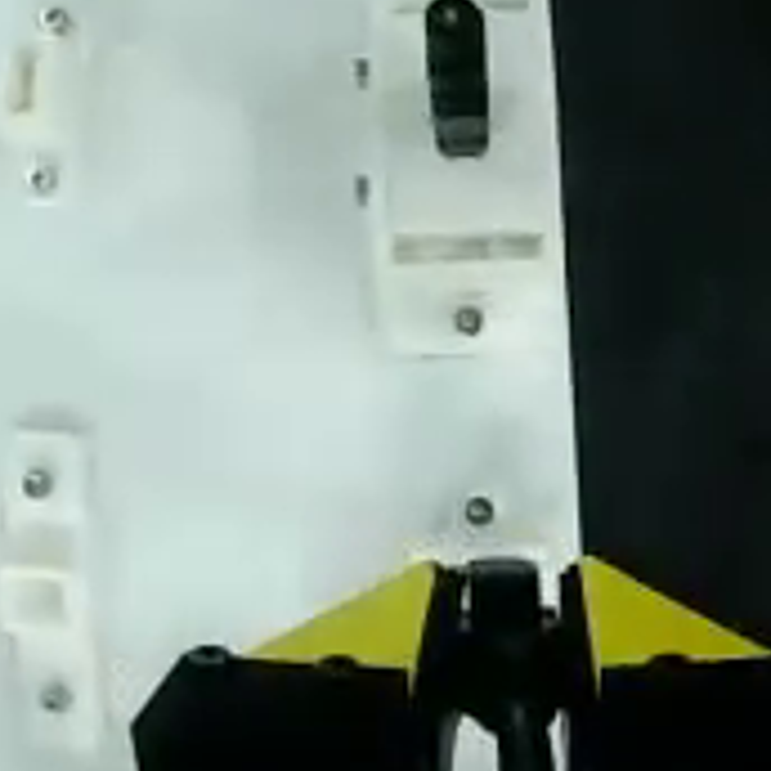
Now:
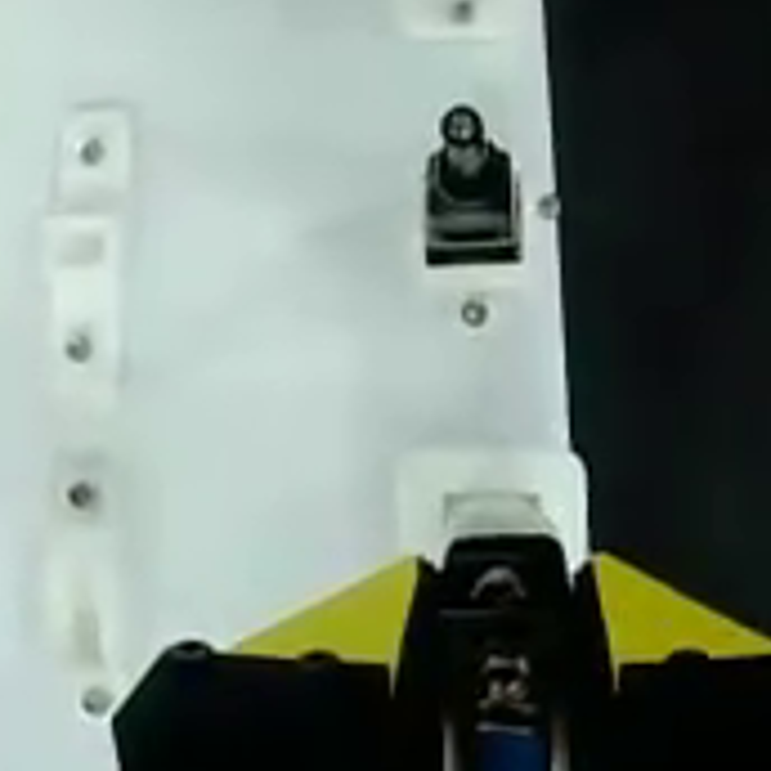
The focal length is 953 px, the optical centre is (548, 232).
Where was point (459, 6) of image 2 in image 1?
[462, 316]
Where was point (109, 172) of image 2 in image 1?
[61, 507]
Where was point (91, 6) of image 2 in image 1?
[23, 290]
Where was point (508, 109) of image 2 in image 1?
[527, 447]
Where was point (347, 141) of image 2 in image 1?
[336, 485]
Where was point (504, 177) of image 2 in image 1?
[526, 590]
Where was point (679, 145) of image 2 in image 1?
[725, 471]
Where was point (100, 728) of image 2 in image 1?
out of view
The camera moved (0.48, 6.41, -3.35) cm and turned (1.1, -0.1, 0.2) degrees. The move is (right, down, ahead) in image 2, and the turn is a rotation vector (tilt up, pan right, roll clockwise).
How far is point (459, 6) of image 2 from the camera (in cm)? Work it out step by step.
Match in image 1: (462, 316)
Lens distortion: small
With the camera's turn undone = (462, 316) rotated by (-1.1, 0.1, -0.2) degrees = (464, 335)
Shift in y = 335 - 6 = 329 px
Pixels from centre = 335 - 232 = 103 px
Depth = (focal length * move down - pixels from centre * move ahead) / shift = (953 * 6.41 - 103 * (-3.35)) / 329 = (6108.73 - (-345.05)) / 329 = 6453.78 / 329 = 19.6 cm
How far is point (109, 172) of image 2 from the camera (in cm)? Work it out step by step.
Match in image 1: (61, 507)
Lens distortion: too large to triangulate
Depth by eye ~ 18.1 cm
